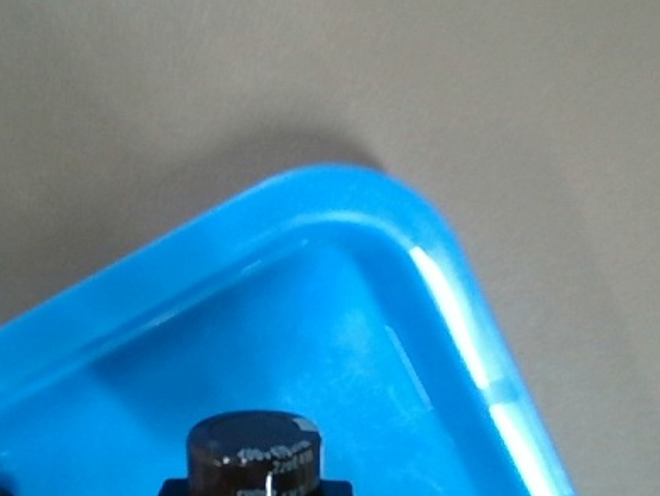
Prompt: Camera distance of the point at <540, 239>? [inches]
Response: 8in

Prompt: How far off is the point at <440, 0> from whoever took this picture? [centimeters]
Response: 19cm

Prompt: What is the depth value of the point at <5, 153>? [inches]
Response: 7in

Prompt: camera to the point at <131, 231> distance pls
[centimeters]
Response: 19cm

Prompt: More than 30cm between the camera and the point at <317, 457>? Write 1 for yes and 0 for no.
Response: 0

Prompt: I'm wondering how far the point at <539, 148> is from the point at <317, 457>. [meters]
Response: 0.11m

